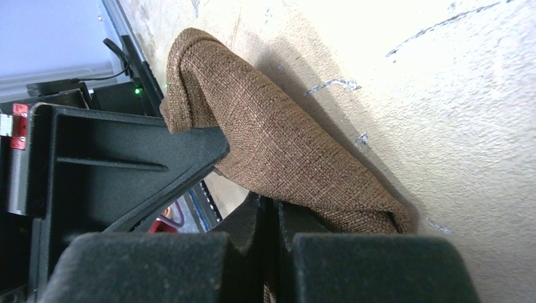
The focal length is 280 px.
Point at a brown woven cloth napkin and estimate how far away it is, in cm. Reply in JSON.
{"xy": [285, 161], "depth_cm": 9.7}
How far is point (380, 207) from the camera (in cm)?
9.0
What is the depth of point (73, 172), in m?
0.130
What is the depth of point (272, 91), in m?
0.103
